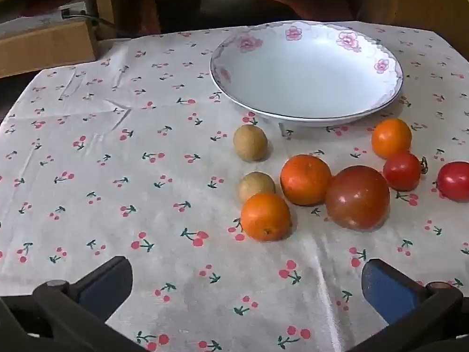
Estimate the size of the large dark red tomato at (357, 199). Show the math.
Real size ~ 4.2 cm
Edges: (354, 229), (362, 165)
Size in pixels = sqrt((362 - 354)**2 + (229 - 165)**2) = 64 px
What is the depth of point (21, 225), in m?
0.230
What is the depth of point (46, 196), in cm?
25.2
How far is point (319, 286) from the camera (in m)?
0.201
